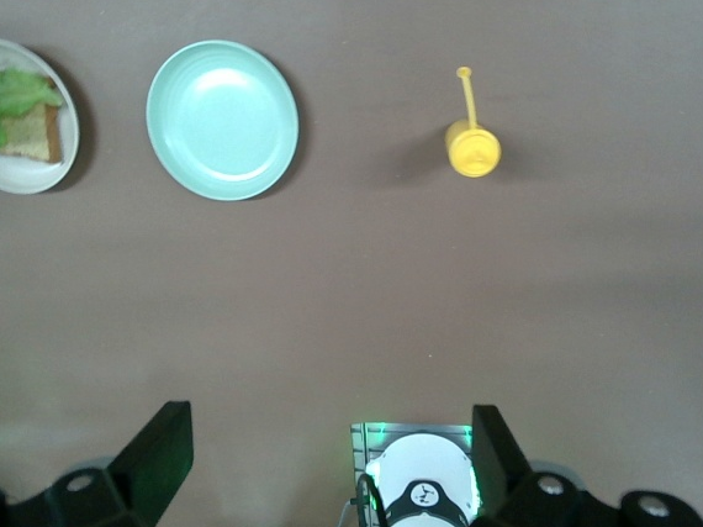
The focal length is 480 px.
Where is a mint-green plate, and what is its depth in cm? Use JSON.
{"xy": [221, 106], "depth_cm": 61.8}
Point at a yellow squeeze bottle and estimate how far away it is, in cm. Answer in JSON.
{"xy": [472, 147], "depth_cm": 45.5}
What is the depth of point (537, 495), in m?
0.10
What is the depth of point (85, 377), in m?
0.79
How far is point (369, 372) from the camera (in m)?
0.72
